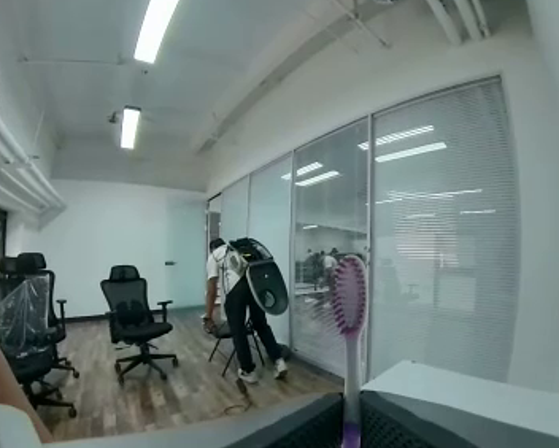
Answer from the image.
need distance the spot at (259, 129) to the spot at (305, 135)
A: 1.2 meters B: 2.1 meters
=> A
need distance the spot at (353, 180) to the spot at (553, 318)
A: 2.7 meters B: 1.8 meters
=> B
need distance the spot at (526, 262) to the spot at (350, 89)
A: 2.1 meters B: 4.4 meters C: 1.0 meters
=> A
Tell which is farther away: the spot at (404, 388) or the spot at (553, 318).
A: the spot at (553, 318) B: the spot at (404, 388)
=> A
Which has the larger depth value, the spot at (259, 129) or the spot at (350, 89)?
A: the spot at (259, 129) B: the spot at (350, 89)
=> A
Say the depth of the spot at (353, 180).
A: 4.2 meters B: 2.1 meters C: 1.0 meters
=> B
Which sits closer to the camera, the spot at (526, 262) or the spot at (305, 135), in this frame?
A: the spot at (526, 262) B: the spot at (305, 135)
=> A
